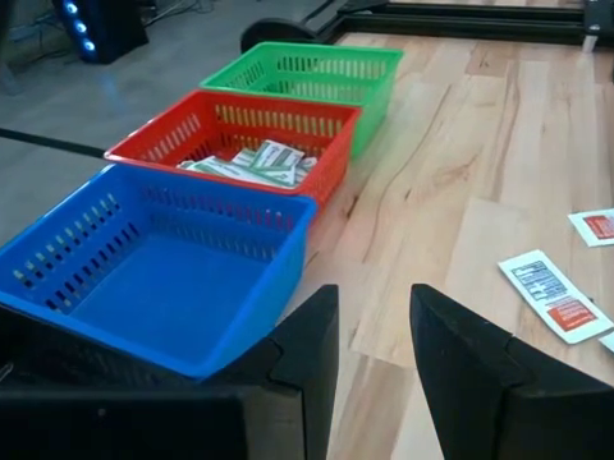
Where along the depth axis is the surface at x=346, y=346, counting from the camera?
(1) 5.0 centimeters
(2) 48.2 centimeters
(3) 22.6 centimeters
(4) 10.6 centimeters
3
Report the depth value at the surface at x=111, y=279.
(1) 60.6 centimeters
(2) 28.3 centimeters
2
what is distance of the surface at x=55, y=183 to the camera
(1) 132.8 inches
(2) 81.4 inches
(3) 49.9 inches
2
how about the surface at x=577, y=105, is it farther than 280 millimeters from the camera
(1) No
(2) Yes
2
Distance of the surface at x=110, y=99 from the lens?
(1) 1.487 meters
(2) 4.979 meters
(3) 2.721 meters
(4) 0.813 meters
3
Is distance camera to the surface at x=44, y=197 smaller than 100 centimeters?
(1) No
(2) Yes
1
